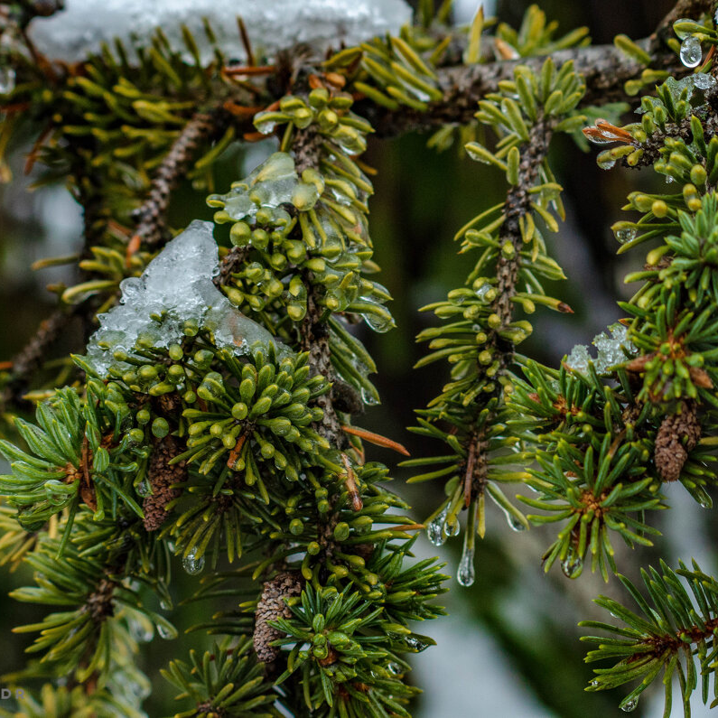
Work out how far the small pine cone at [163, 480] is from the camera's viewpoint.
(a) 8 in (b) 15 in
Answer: a
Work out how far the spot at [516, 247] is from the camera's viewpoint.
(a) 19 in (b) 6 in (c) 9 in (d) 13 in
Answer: c
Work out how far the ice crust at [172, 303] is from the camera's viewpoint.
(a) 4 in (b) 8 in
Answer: b
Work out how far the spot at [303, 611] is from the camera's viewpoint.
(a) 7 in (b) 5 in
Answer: a
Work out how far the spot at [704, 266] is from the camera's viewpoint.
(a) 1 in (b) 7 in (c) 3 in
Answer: b
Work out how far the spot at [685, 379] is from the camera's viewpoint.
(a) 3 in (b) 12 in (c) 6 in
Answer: c
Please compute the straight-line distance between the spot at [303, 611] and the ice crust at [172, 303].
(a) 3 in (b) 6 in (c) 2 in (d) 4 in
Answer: a
